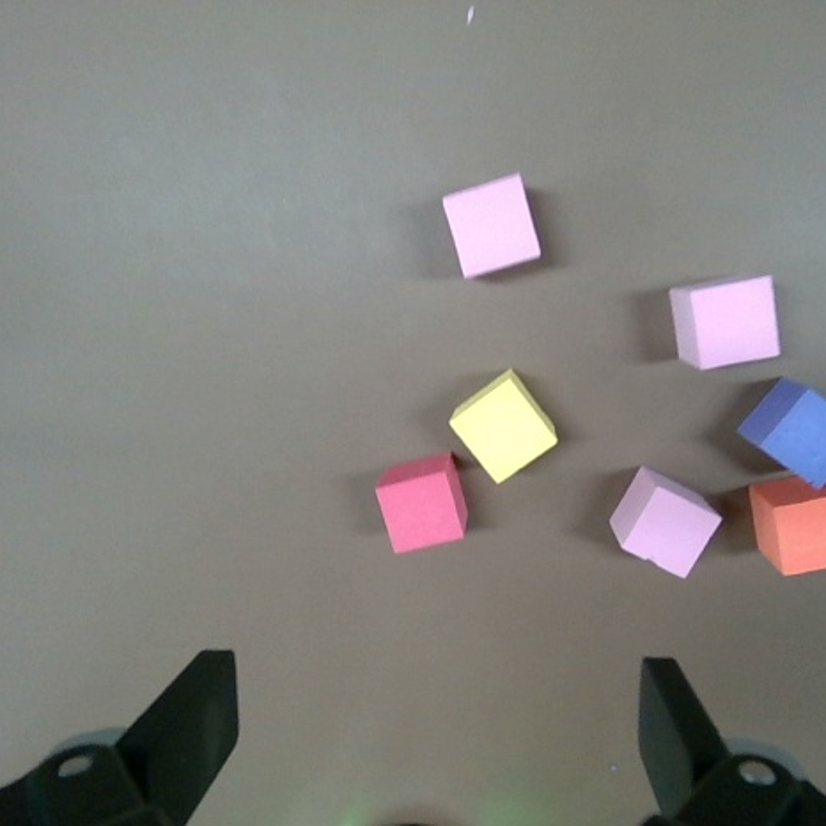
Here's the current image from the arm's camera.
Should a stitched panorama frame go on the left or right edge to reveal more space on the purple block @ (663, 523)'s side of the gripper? Right
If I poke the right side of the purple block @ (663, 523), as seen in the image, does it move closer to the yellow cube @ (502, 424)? Yes
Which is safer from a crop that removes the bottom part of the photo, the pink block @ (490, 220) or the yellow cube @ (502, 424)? The pink block
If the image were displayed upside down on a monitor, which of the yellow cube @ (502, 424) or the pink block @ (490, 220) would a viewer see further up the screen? The yellow cube
